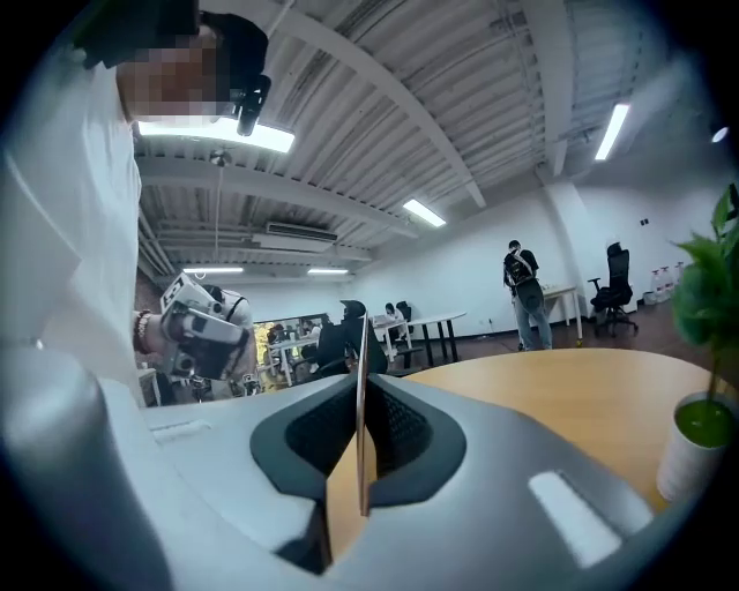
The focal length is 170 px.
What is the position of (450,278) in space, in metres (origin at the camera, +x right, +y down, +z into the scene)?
(1.940, -0.315, 3.874)

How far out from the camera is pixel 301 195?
2.147 meters

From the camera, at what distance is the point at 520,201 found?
2592mm

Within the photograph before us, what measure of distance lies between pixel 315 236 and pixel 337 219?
596 millimetres

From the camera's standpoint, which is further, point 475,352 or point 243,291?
point 243,291

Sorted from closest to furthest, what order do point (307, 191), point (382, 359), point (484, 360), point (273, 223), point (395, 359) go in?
point (484, 360), point (382, 359), point (307, 191), point (273, 223), point (395, 359)

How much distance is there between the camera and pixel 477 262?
11.140ft

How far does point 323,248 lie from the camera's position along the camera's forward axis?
393.4cm

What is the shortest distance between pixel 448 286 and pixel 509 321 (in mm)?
1556

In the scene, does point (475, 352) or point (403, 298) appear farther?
point (403, 298)

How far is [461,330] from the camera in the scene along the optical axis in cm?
373.6

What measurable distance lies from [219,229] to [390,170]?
10.219 feet

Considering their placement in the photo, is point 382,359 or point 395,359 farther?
point 395,359

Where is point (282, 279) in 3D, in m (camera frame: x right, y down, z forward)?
(-2.584, -0.365, 4.888)

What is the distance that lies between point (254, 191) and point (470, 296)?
169.32 inches

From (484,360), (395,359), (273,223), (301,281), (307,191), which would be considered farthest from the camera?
(301,281)

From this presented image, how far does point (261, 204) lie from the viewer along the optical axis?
240.3cm

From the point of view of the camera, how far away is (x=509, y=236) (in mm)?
2853

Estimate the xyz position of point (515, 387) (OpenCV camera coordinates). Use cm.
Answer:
(43.4, 28.2, 38.5)

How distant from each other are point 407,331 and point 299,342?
2.404 metres

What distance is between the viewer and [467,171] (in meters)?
2.047

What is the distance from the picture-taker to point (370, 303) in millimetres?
5773

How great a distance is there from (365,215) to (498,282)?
2.978m
